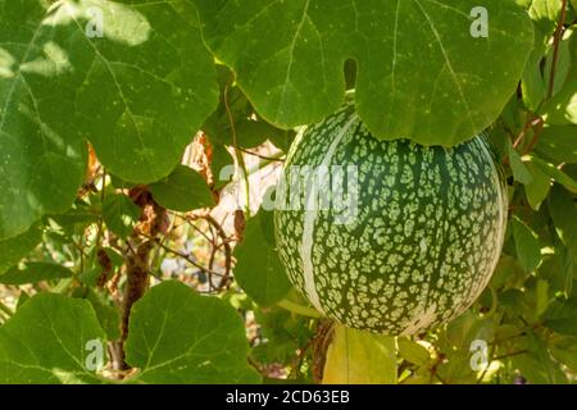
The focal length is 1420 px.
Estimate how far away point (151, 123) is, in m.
1.168
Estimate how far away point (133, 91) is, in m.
1.161
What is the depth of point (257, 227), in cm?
145.8
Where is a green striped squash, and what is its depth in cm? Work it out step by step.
Position in the image: (387, 226)
Opposite edges: (277, 197), (500, 251)
Span in pixels = sqrt((500 - 277)^2 + (251 - 197)^2) = 229 px
True span ≈ 20.0 cm
Distance from the camera = focal length * true span / span in pixels = 1420 * 20.0 / 229 = 124.0 cm
